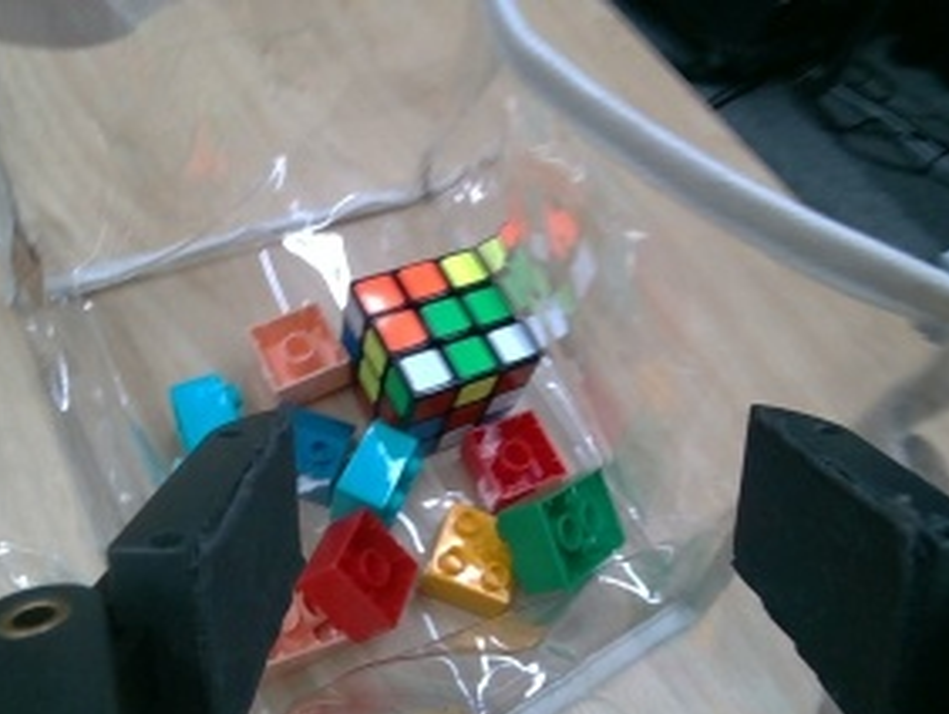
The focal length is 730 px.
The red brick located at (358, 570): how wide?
approx. 4 centimeters
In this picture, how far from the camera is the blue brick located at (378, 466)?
approx. 26 centimeters
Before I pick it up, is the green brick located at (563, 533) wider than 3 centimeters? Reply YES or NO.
YES
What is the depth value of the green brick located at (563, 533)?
approx. 26 centimeters
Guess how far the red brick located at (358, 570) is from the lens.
approx. 24 centimeters
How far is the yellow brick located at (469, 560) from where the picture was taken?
approx. 27 centimeters
